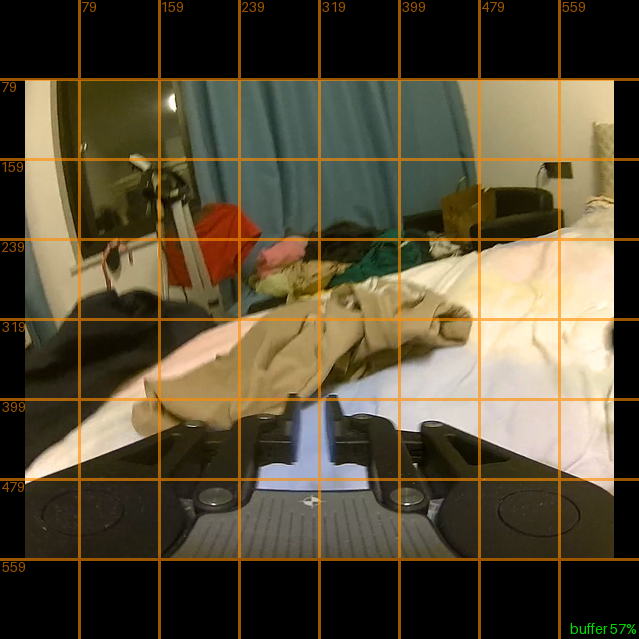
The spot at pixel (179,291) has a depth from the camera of 1095mm.
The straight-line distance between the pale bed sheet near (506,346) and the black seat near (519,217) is 1057mm.
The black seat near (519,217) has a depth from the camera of 1066mm.
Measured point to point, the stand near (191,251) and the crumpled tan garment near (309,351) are 836mm apart.
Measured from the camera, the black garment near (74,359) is 353mm away.
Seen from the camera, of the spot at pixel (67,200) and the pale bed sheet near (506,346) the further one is the spot at pixel (67,200).
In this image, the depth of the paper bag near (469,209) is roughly 1446mm.
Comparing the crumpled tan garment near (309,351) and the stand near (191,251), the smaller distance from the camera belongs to the crumpled tan garment.
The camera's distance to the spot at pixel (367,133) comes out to 1532mm.
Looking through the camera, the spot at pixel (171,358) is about 440mm away.
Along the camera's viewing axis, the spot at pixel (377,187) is 1620mm out.
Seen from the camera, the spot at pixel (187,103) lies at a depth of 1160mm.
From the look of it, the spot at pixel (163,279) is 1071mm from the camera.
